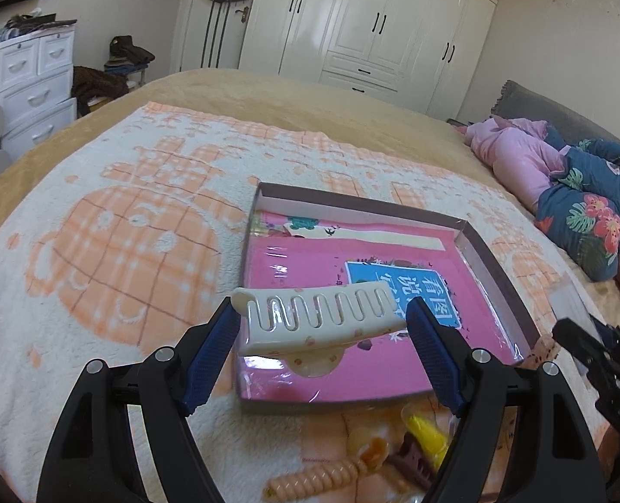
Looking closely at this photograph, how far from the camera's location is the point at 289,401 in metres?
0.130

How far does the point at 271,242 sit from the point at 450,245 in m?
0.259

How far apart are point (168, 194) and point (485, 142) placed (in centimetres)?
115.6

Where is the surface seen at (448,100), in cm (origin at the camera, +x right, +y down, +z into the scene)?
(148.0, -160.9, 224.9)

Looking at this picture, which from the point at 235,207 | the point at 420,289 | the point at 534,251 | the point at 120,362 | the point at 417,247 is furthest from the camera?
the point at 534,251

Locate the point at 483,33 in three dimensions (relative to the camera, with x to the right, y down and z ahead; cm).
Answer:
(182.9, -229.5, 164.0)

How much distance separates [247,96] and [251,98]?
0.099 ft

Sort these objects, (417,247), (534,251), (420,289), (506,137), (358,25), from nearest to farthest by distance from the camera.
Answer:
(420,289)
(417,247)
(534,251)
(506,137)
(358,25)

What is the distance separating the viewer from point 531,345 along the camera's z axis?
8.20 inches

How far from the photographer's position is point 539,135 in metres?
1.034

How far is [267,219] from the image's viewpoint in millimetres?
299

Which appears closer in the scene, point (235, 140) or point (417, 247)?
point (417, 247)

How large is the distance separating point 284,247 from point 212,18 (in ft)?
10.633

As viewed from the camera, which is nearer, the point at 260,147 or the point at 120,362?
the point at 120,362

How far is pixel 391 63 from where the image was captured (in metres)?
2.031

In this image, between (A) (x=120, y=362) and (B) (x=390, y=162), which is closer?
(A) (x=120, y=362)

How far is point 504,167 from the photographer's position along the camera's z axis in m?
0.736

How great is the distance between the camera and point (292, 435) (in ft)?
0.470

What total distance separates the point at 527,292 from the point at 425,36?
8.992 feet

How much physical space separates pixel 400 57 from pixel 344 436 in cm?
284.8

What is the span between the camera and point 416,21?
5.526 feet

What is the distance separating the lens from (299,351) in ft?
0.335

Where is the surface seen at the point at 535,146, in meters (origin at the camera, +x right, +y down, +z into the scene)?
(0.807, -0.363, 0.639)
